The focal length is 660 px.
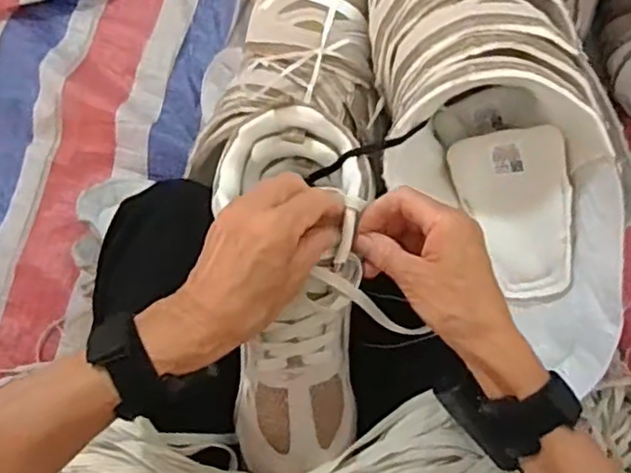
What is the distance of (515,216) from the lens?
50.7 cm

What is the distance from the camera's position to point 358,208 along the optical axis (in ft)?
1.39

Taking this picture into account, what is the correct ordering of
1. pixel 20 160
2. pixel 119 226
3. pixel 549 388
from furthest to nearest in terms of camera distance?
pixel 20 160 → pixel 119 226 → pixel 549 388

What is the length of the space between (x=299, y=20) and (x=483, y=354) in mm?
325

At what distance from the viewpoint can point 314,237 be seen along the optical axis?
1.341 feet

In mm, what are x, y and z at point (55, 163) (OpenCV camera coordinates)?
(-329, -93, 869)

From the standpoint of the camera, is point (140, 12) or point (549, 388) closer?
point (549, 388)

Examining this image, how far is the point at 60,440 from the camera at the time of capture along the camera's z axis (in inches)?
13.41

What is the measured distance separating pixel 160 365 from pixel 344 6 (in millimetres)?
344

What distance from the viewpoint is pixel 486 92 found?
1.762 feet

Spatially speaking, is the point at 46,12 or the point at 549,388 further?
the point at 46,12

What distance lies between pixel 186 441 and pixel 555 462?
0.821 feet

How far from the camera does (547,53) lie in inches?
18.57

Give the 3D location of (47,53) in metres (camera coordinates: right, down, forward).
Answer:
(-0.350, -0.240, 0.899)

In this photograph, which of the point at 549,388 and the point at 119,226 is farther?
the point at 119,226

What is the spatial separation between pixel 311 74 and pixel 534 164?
19.9cm

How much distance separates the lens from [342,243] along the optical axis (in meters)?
0.42

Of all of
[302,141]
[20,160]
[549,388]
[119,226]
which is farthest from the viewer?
[20,160]

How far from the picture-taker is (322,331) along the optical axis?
0.44m

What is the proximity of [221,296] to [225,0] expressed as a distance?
0.66 metres

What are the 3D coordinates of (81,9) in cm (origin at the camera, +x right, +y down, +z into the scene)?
(-31.4, -30.6, 92.0)

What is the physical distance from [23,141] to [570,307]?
71.2 cm

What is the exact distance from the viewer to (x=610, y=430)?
68.2cm
